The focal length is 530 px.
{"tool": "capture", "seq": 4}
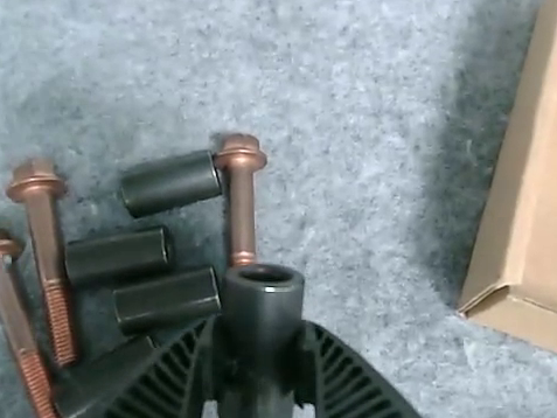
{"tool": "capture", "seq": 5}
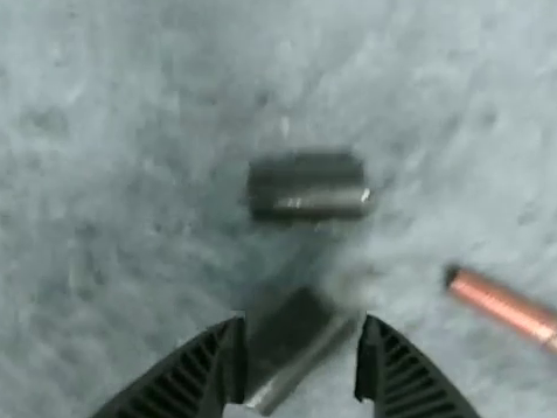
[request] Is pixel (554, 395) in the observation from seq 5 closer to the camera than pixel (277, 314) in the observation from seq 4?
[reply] no
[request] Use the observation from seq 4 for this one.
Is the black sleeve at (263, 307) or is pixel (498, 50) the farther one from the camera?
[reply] pixel (498, 50)
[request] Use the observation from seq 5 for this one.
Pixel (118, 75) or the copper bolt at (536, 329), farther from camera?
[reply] pixel (118, 75)
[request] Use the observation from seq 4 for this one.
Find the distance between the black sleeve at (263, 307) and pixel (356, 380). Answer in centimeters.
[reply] 2.6 centimetres
